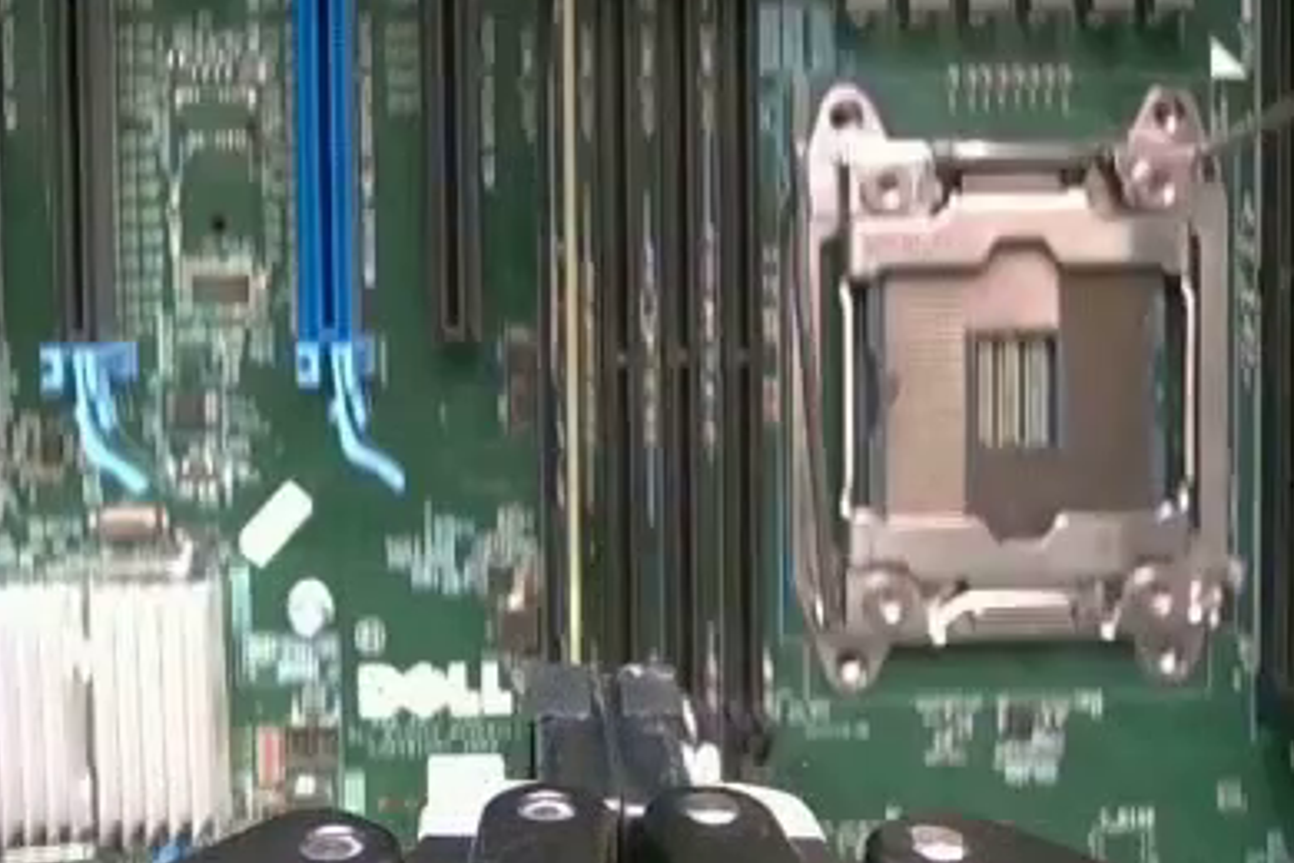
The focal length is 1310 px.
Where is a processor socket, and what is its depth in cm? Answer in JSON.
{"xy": [1013, 307], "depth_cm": 21.9}
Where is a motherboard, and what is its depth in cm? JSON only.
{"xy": [562, 71], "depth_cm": 21.8}
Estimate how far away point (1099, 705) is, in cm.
22.5
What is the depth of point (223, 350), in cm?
22.0
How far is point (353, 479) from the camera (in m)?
0.22
